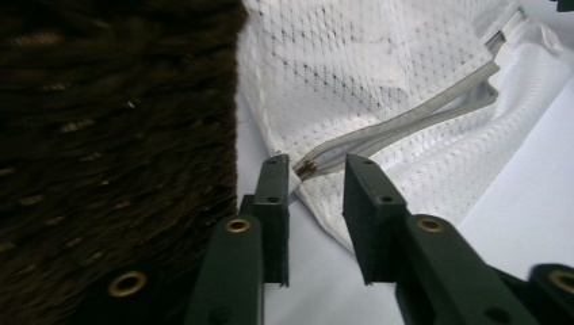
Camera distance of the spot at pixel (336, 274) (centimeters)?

13.2 centimeters

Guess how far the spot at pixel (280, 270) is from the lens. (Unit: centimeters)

7.7 centimeters

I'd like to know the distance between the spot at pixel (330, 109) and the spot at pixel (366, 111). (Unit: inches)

0.9 inches

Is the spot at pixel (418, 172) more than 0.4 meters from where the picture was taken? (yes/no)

No

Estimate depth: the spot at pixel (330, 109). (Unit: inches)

6.5 inches

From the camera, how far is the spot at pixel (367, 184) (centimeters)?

8.1 centimeters

